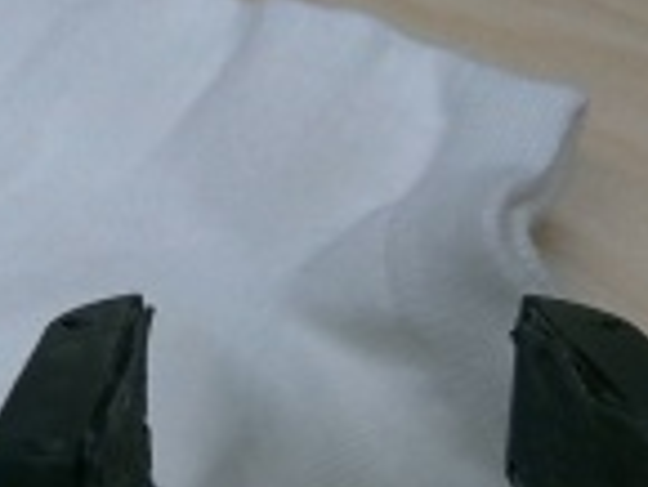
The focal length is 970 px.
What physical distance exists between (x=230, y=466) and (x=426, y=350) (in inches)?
1.03

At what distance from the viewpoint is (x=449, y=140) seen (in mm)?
134

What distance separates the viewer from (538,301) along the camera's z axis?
0.092 meters

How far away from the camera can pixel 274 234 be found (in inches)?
5.35

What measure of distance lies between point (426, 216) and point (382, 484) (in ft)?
0.113

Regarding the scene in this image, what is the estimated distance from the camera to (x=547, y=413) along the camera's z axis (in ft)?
0.286

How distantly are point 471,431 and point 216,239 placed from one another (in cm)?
5.1

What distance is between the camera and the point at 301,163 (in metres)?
0.138

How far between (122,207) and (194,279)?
0.059ft

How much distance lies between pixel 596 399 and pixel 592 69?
0.095 meters

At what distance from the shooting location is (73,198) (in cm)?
14.4

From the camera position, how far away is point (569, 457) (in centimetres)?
8.3

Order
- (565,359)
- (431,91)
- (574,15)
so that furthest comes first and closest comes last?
(574,15)
(431,91)
(565,359)

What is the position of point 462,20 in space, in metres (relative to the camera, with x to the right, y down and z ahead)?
(0.023, -0.037, 0.170)

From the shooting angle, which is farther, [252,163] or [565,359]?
[252,163]

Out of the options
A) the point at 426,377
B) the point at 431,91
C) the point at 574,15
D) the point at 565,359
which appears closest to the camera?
the point at 565,359

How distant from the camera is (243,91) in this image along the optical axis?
0.147 metres

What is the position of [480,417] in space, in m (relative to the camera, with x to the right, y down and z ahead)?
(0.016, 0.018, 0.101)

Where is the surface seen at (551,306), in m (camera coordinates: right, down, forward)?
(0.021, 0.006, 0.091)

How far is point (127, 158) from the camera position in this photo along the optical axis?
147 mm

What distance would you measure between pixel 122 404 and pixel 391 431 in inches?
1.56

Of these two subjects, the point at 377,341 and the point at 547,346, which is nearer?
the point at 547,346

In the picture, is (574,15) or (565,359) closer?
(565,359)
